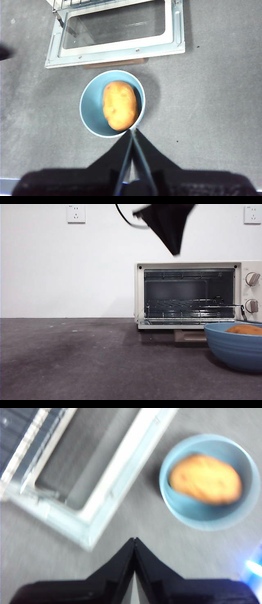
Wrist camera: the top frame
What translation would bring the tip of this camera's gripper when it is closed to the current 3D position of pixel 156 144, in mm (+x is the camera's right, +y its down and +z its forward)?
(39, 58, 197)

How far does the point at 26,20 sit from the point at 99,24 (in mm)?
228

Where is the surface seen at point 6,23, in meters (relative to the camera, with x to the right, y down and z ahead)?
(-0.372, -0.216, 0.536)

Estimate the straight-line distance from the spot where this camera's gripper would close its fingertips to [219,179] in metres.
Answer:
0.08

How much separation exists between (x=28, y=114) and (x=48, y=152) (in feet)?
0.35

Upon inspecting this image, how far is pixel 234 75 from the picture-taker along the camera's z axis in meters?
0.33

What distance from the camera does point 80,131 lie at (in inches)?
14.87

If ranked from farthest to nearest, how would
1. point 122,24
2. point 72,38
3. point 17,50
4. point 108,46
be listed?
point 17,50, point 72,38, point 122,24, point 108,46

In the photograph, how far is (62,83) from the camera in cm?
42.5

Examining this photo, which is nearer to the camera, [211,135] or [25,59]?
[211,135]

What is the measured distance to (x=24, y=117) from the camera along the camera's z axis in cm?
42.4

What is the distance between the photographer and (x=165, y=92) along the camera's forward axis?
35.4 centimetres

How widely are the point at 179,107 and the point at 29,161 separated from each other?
327 mm

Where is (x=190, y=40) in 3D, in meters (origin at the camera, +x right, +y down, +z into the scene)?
(0.112, -0.115, 0.372)

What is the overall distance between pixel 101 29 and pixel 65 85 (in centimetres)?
15.7

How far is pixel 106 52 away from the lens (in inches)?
14.35

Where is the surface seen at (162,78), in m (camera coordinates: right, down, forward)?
(0.055, -0.038, 0.365)

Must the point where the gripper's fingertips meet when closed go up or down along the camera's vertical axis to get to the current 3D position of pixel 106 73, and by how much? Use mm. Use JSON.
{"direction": "up", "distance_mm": 70}

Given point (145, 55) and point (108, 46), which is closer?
point (145, 55)

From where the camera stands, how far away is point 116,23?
0.43 meters

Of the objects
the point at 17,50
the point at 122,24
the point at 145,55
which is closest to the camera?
the point at 145,55

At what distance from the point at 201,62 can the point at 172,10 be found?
0.11m

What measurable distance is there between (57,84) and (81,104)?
136 mm

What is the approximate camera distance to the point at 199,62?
0.35 meters

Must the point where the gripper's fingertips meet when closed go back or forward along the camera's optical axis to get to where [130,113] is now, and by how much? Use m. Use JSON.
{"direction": "forward", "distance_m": 0.174}

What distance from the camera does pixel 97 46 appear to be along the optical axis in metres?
0.38

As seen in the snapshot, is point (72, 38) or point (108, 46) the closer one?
point (108, 46)
